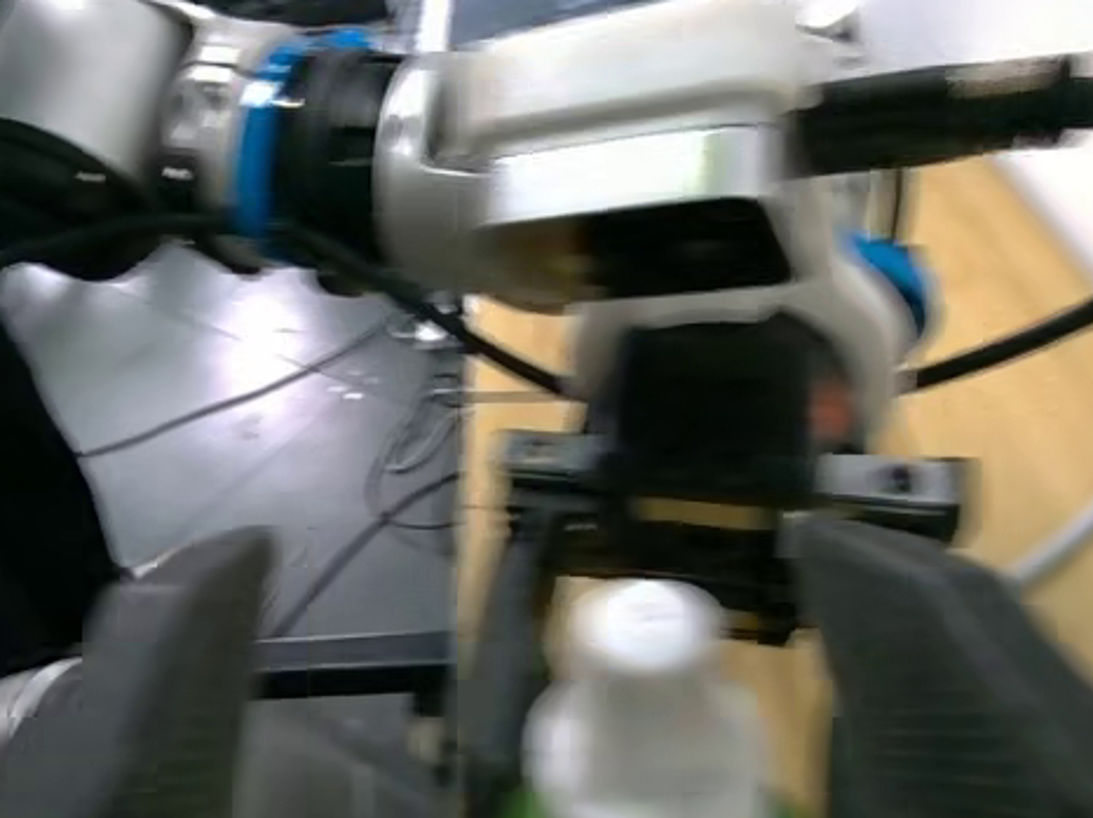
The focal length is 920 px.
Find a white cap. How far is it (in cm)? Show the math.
Location: (641, 746)
Endpoints: (528, 771), (763, 743)
Size in the image = sqrt((763 - 528)^2 + (771 - 743)^2) = 237 px
Real size ≈ 2.8 cm
Distance from the camera = focal length * real size / size in the image = 920 * 2.8 / 237 = 10.9 cm
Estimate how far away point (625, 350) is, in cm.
16.7
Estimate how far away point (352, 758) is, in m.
0.437
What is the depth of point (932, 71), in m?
0.111
